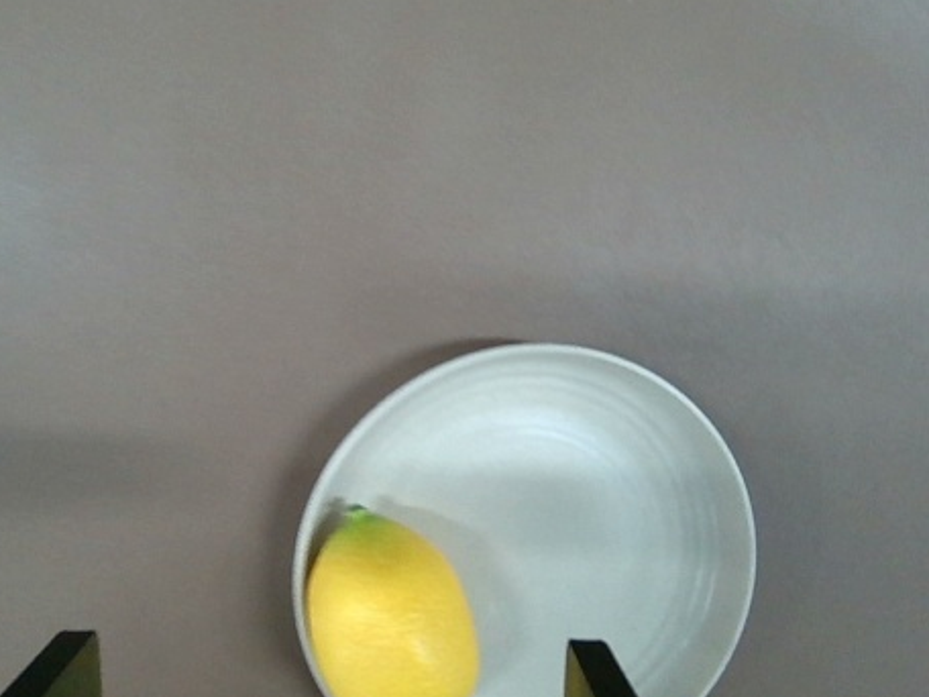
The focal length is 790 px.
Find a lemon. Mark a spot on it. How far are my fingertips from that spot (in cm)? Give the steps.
Where the fingertips would meet: at (333, 676), depth ≈ 16.4 cm
Lemon: at (394, 622), depth ≈ 28.6 cm
Ahead = object depth - fingertip depth = 28.6 - 16.4 = 12.2 cm
Right of the fingertips ≈ 1.4 cm
Down from the fingertips ≈ 2.7 cm
Straight-line distance = √(ahead² + right² + down²) = √(12.2² + 1.4² + 2.7²) = 12.6 cm
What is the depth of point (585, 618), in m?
0.350
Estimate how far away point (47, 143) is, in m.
0.308
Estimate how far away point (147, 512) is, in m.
0.333
